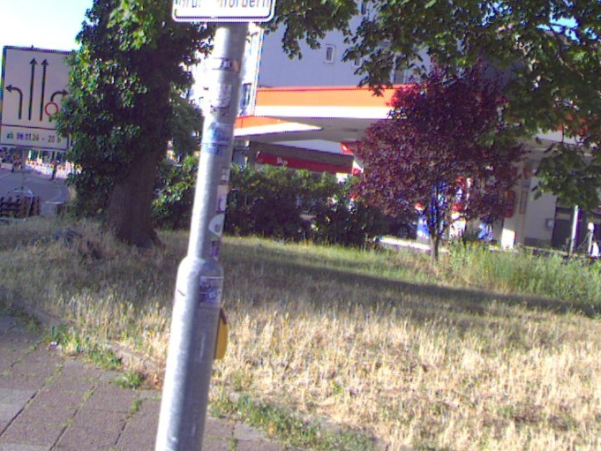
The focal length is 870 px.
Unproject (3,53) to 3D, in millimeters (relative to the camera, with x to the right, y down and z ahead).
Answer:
(-6114, -3405, 17523)

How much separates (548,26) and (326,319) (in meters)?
3.50

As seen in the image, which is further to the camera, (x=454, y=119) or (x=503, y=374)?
(x=454, y=119)

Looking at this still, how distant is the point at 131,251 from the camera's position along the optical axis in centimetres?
1117

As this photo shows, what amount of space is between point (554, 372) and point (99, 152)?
6.61m

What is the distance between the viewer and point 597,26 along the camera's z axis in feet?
28.3

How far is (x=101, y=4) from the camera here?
11.3 m

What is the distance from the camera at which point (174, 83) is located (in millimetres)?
11258

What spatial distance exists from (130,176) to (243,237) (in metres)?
6.30

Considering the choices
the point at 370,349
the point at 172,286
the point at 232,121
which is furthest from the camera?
the point at 232,121

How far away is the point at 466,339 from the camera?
27.1 feet

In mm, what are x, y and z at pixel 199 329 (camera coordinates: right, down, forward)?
(-838, 811, 7111)

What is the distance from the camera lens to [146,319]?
23.6 feet

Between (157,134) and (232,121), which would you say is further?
(232,121)

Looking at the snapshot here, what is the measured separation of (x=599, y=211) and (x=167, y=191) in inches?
414

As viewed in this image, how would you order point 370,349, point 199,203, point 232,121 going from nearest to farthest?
point 370,349, point 199,203, point 232,121

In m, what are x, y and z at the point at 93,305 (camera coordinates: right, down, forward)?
(-1.81, 0.67, 7.57)

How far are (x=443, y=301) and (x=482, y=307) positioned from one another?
0.49 meters

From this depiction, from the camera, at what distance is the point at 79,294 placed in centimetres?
804

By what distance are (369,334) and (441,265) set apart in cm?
865

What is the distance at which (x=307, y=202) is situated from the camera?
1917cm

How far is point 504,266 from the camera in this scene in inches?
546

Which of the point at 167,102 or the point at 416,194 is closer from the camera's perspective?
the point at 167,102
